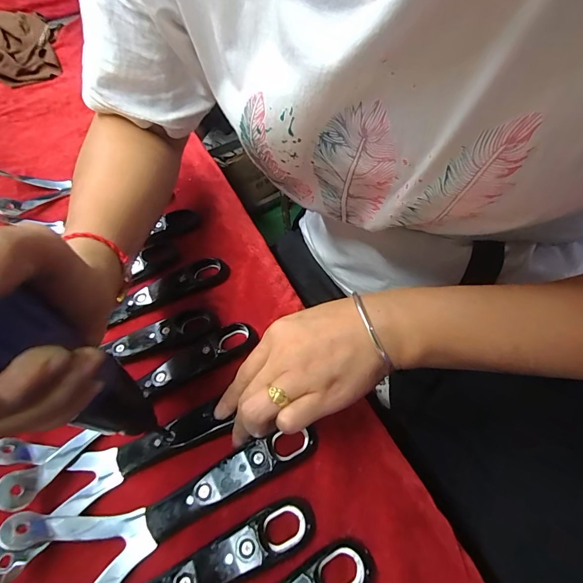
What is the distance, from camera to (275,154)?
0.241 m

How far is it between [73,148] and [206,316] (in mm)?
367

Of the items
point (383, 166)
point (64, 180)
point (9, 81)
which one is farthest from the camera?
point (9, 81)

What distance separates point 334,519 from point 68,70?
79.0 centimetres

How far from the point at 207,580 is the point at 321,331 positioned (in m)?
0.167

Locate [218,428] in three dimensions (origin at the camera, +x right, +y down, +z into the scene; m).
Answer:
(-0.055, 0.102, 0.272)

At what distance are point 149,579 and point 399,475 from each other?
175 mm

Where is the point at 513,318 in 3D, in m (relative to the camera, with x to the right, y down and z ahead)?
(0.133, 0.016, 0.218)

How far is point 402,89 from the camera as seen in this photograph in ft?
0.577

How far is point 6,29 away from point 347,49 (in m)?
0.848

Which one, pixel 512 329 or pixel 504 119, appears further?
pixel 512 329

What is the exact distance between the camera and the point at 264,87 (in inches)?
8.16

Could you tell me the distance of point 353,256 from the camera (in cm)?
34.9

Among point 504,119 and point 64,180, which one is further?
point 64,180

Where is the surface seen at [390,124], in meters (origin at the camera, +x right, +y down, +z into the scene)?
(0.052, -0.087, 0.190)

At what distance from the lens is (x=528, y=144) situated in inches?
6.33

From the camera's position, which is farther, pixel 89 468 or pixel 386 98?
pixel 89 468

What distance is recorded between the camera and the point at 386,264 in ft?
1.062

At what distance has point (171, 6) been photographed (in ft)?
0.724

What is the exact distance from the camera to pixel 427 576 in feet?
0.724

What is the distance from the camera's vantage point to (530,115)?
15.4 cm

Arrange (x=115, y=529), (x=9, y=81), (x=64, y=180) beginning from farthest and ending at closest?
(x=9, y=81), (x=64, y=180), (x=115, y=529)

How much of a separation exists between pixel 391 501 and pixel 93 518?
0.201 metres
